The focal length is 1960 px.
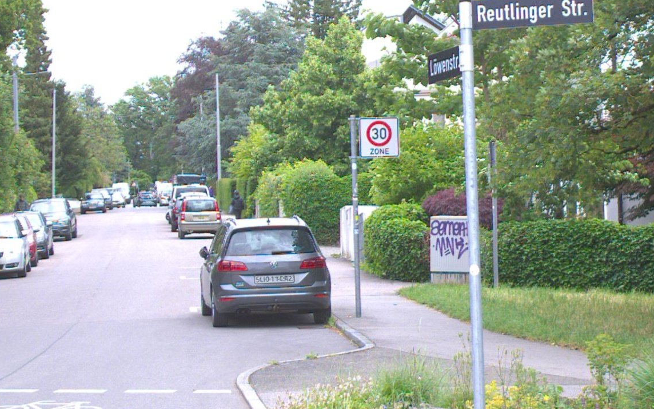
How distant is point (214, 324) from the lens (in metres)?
29.6

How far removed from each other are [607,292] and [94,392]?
53.1 feet

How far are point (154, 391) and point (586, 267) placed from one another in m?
19.8

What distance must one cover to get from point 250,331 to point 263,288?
66 centimetres

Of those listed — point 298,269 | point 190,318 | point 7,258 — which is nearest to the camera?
point 298,269

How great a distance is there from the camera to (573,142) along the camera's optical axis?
972 inches

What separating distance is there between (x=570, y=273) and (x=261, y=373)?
1757 cm

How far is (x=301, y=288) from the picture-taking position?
28.2m

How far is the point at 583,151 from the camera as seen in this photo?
2621 cm

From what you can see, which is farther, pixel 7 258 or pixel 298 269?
pixel 7 258

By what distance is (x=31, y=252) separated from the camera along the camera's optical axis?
47.8 metres

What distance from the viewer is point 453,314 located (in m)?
29.7

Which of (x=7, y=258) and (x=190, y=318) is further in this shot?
(x=7, y=258)

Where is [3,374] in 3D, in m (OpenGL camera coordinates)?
(-3.60, -1.88, -21.84)

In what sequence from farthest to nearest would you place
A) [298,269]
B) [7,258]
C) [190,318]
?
[7,258] > [190,318] > [298,269]

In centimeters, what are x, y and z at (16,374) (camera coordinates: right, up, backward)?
(-344, -187, -2171)

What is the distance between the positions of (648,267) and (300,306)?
11442 millimetres

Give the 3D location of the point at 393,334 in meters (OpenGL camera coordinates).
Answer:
(0.88, -1.70, -25.78)

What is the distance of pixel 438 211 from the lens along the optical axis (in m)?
43.4

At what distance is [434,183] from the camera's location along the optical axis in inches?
1850

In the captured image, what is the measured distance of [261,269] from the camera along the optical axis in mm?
28179

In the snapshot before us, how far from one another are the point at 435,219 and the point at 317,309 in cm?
1517
